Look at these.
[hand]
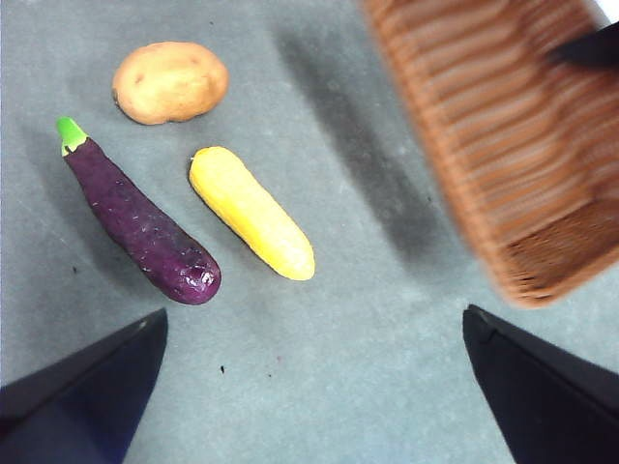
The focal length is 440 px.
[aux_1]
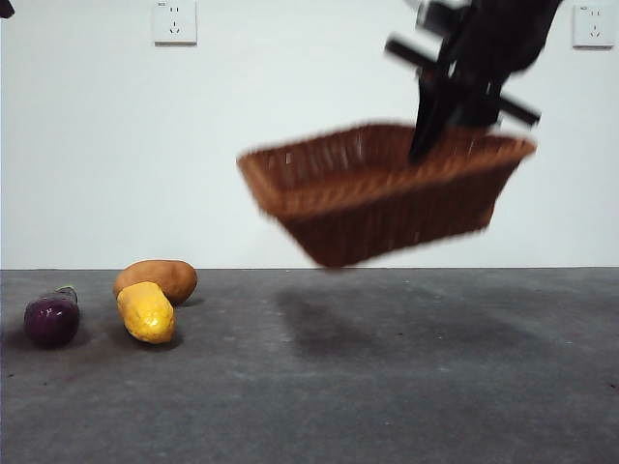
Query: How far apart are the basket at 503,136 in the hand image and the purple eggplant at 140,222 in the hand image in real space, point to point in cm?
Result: About 30.6 centimeters.
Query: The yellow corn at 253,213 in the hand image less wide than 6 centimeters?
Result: Yes.
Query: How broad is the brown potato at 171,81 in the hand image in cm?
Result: About 6.3 centimeters.
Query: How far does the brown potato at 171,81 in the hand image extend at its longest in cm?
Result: About 9.4 centimeters.
